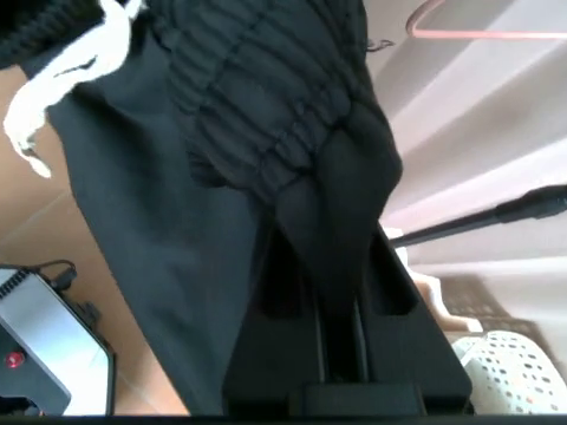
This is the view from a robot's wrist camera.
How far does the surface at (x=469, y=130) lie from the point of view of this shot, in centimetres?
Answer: 74cm or so.
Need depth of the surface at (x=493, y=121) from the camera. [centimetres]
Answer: 68cm.
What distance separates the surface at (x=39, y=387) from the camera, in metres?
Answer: It's roughly 0.73m from the lens.
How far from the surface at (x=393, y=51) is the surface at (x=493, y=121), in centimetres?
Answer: I get 23cm.
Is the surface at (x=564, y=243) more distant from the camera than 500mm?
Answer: Yes.
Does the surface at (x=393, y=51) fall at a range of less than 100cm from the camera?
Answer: Yes.
